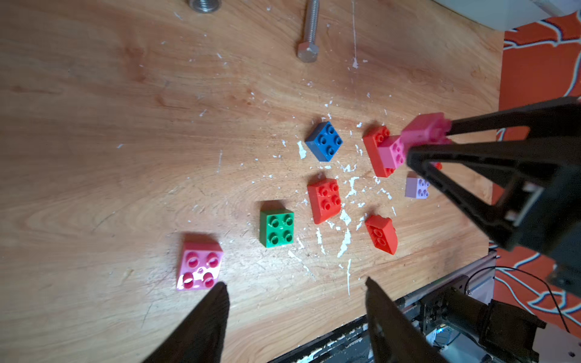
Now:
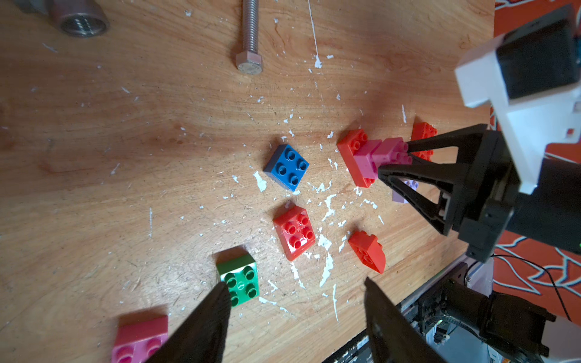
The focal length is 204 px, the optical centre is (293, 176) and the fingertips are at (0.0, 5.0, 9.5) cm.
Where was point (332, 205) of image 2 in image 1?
[354, 186]
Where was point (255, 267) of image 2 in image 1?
[293, 217]
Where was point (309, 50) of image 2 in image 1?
[349, 52]
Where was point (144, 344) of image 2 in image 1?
[205, 255]
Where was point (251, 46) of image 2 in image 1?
[310, 39]
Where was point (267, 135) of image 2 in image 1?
[311, 113]
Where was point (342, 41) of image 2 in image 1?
[375, 50]
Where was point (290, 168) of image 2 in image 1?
[328, 141]
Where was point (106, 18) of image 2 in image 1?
[220, 1]
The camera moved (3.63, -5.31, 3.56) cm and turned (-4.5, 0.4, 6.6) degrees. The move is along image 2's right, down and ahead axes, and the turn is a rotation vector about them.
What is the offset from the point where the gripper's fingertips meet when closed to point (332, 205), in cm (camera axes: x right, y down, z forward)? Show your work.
Match in image 1: (354, 186)
Lens distortion: small
With the camera's turn undone = (354, 186) rotated by (4.5, -0.4, -6.6) degrees = (352, 163)
Disparity in y = 163 - 205 = -42 px
Pixels from centre = 163 - 176 = -13 px
Depth = (focal length * move down - pixels from centre * move ahead) / disparity = (204 * (-5.31) - (-13) * 3.56) / (-42) = (-1083.24 - (-46.28)) / (-42) = -1036.96 / (-42) = 24.7 cm
Right of the camera: about 4.7 cm
Down from the camera: about 3.3 cm
Offset = (right, down, depth) - fingertips = (4.7, 3.3, 24.7) - (0.0, 5.0, 9.5) = (4.7, -1.7, 15.2) cm
Between the fingers? no
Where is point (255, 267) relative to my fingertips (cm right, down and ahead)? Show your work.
Match in image 1: (293, 217)
Lens distortion: small
With the camera's turn undone = (293, 217) rotated by (4.5, -0.4, -6.6) degrees = (295, 200)
Disparity in y = 200 - 267 = -67 px
Pixels from centre = 200 - 176 = 24 px
Depth = (focal length * move down - pixels from centre * move ahead) / disparity = (204 * (-5.31) - 24 * 3.56) / (-67) = (-1083.24 - 85.44) / (-67) = -1168.68 / (-67) = 17.4 cm
Right of the camera: about -3.3 cm
Down from the camera: about 7.4 cm
Offset = (right, down, depth) - fingertips = (-3.3, 7.4, 17.4) - (0.0, 5.0, 9.5) = (-3.3, 2.4, 7.9) cm
Between the fingers? no
